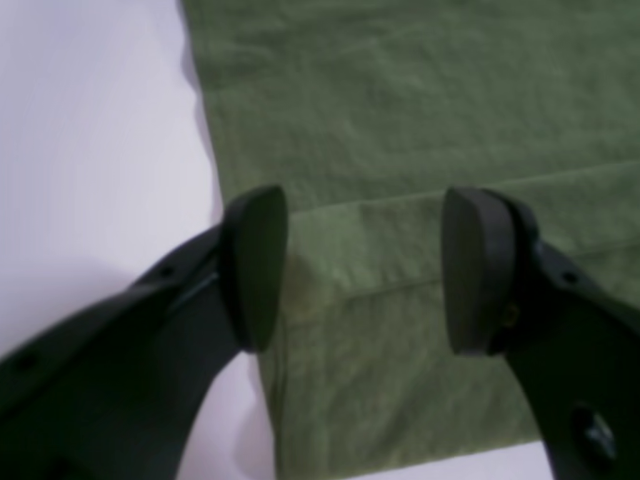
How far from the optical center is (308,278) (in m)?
0.197

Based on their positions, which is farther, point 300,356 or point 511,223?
point 300,356

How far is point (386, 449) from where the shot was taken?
6.49 inches

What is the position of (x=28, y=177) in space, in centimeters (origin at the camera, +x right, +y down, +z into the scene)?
(-17.2, -3.7, 25.4)

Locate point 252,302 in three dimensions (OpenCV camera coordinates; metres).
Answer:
(-0.016, 0.015, 0.097)

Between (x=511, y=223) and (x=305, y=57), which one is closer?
(x=511, y=223)

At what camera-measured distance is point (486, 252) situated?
0.080 m

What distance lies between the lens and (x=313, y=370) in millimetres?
183

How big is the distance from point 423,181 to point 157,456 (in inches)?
6.41

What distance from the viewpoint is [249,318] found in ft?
0.314

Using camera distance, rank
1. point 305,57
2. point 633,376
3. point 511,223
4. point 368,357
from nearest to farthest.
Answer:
point 633,376 < point 511,223 < point 368,357 < point 305,57

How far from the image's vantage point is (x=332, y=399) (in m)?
0.177

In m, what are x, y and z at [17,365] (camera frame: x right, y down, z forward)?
(-0.044, 0.018, 0.063)

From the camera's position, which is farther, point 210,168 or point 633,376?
point 210,168

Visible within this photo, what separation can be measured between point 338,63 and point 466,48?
7.4cm

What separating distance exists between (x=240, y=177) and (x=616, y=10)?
0.754 ft

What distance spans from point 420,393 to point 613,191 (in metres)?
0.134

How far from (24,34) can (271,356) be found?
0.281 m

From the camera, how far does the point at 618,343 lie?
5.8 cm

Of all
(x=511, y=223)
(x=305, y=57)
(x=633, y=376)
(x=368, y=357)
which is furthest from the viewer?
(x=305, y=57)

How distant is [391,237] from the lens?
0.192m

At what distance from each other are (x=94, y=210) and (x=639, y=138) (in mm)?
296

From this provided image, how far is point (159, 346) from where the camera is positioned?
0.249ft
